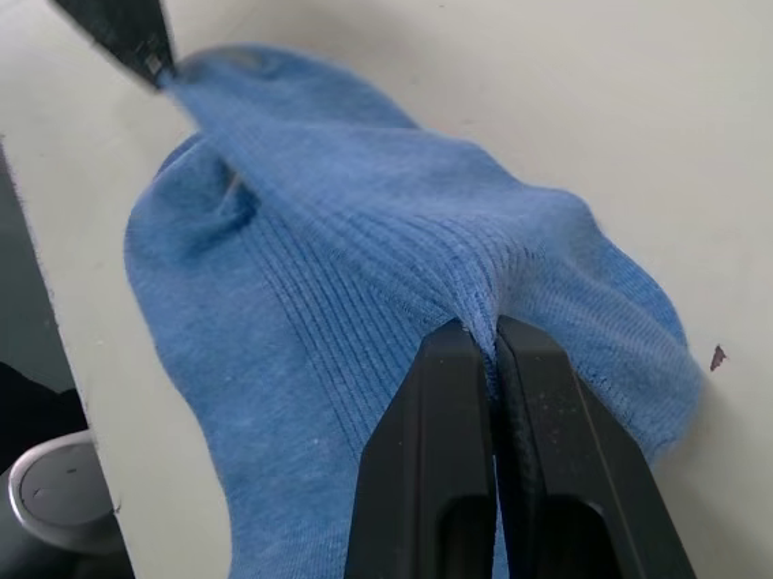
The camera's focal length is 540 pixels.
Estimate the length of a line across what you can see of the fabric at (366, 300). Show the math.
Physical span: about 14.3 cm
Edges: (162, 361), (600, 232)
Span in pixels = sqrt((600 - 162)^2 + (361 - 232)^2) = 457 px
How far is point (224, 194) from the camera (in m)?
0.196
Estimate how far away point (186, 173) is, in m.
0.199
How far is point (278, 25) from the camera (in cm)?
25.3
